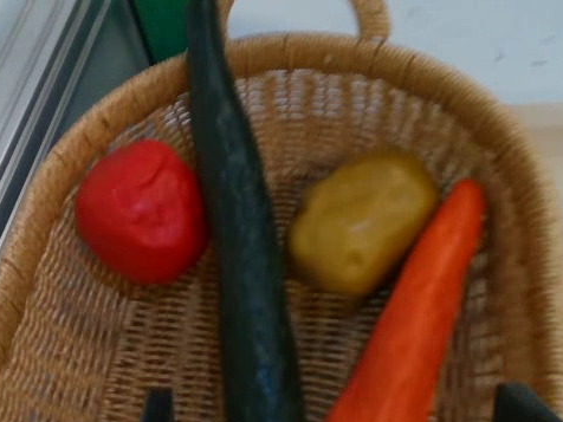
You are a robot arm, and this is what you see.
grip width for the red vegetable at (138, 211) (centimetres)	6.8
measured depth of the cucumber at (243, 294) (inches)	13.3
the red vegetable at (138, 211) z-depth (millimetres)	366
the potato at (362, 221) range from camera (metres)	0.349
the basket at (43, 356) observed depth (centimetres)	37.6
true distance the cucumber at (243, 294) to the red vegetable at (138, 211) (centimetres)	7.3
